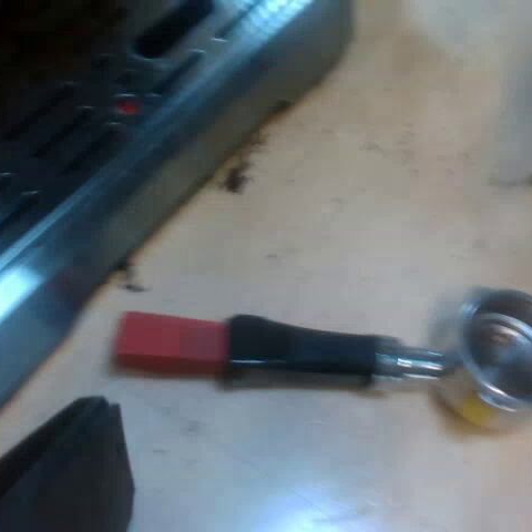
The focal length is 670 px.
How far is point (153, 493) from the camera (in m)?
0.288
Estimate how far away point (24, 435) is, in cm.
29.2
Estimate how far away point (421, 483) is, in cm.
30.6
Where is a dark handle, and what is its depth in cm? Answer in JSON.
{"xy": [265, 344], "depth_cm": 29.7}
